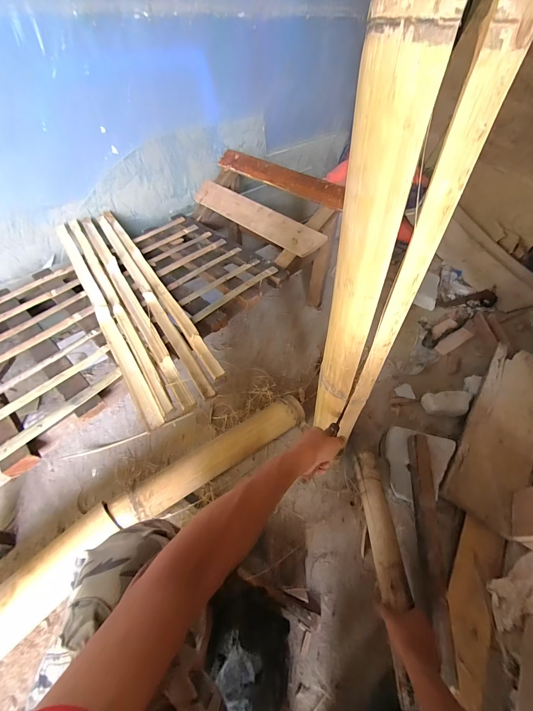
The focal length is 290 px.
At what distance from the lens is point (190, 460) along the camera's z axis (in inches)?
32.13

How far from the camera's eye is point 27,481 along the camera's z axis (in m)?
0.88

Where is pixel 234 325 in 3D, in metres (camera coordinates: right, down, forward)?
(-0.140, -0.140, 1.305)

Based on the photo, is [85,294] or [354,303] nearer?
[354,303]

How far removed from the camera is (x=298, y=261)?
3.343ft

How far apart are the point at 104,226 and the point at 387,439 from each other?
1336 mm

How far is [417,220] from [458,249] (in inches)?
67.35

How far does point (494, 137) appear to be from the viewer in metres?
1.63

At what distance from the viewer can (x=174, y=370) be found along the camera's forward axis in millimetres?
724

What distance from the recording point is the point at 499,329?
1.22 meters

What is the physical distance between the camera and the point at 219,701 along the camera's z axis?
37.9 cm

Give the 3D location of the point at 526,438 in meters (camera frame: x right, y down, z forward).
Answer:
(0.778, 0.245, 0.858)

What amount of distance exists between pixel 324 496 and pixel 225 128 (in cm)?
167.1

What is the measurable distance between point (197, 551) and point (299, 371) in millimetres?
856

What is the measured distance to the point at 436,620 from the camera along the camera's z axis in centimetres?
63.0

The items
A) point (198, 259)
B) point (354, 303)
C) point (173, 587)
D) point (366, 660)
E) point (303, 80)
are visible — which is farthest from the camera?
point (303, 80)

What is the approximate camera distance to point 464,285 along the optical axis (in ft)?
4.61

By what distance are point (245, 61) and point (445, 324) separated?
1.49 meters

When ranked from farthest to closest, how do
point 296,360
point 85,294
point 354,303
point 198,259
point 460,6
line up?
point 296,360
point 198,259
point 85,294
point 354,303
point 460,6

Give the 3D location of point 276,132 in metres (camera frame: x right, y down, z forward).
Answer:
(0.055, -1.228, 1.559)

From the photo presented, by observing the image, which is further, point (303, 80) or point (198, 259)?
point (303, 80)

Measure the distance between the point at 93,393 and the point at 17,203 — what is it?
0.96 metres
